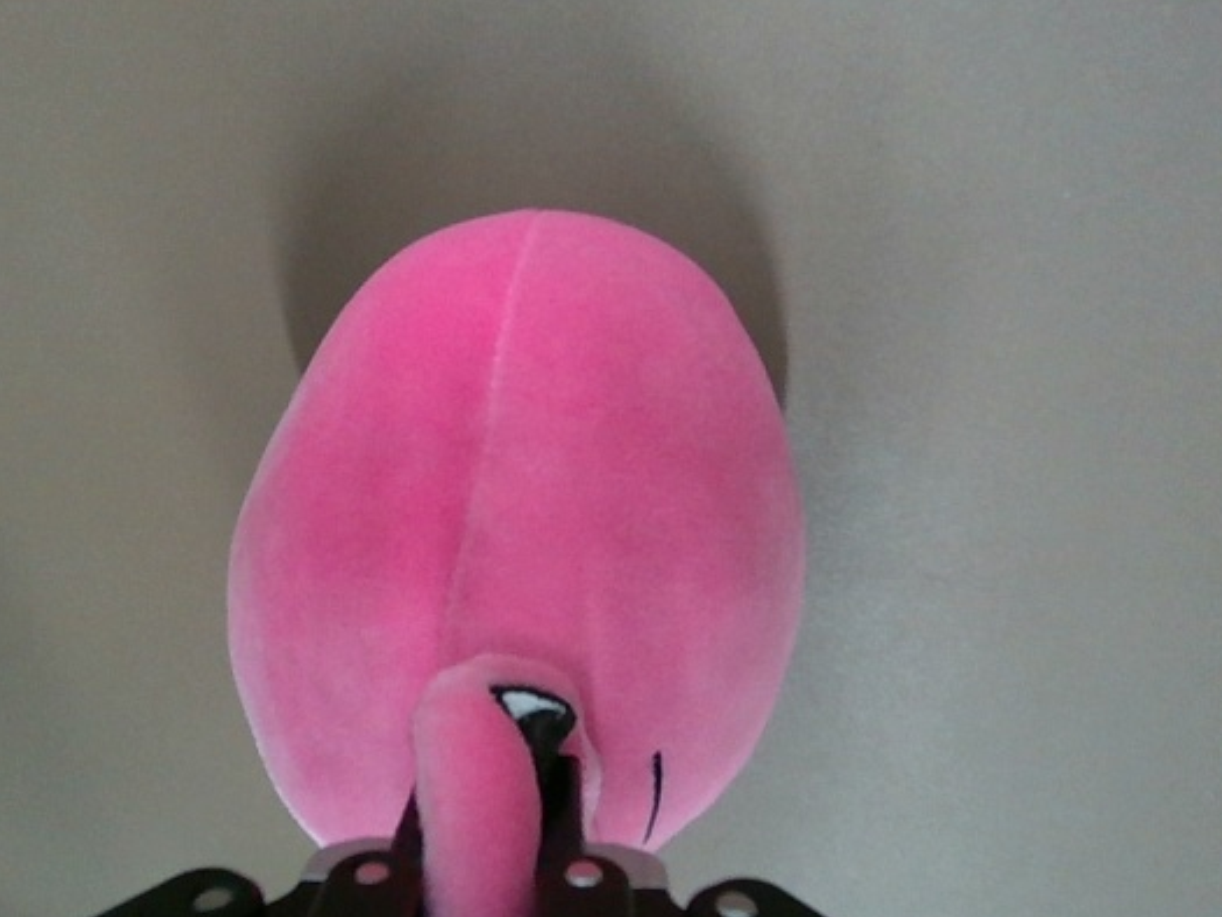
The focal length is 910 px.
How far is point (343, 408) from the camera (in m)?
0.18
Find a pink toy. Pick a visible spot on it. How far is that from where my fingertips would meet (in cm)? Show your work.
Where the fingertips would meet: at (499, 846), depth ≈ 16.4 cm
Pink toy: at (527, 485), depth ≈ 16.5 cm
Forward = object depth − fingertip depth = 16.5 − 16.4 = 0.1 cm
Right of the fingertips ≈ 0.5 cm
Down from the fingertips ≈ -6.6 cm
Total distance = √(forward² + right² + down²) = √(0.1² + 0.5² + (-6.6)²) = 6.6 cm
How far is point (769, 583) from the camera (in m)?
0.18
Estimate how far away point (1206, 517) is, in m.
0.24
